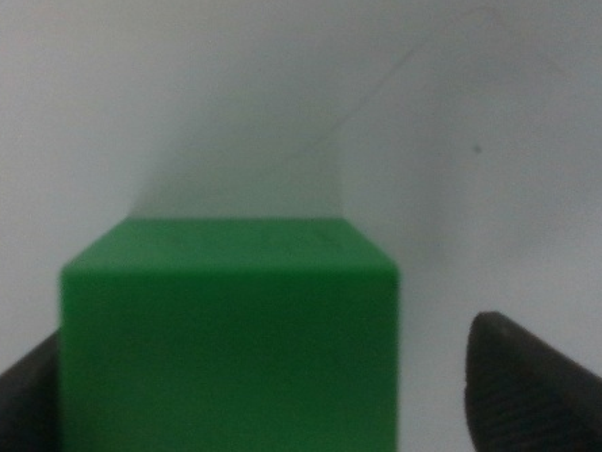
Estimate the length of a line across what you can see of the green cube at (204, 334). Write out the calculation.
Physical span ≈ 5.7 cm
Edge pixels: (60, 334), (397, 334)
Span in the image = 397 - 60 = 337 px
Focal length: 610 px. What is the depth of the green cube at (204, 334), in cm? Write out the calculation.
Depth = focal length * physical span / span in the image = 610 * 5.7 / 337 = 10.3 cm
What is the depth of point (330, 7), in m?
0.141
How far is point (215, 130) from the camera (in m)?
0.143
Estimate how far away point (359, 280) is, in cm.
10.5
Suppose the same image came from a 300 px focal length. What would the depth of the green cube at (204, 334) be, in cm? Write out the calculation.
Depth = focal length * physical span / span in the image = 300 * 5.7 / 337 = 5.1 cm
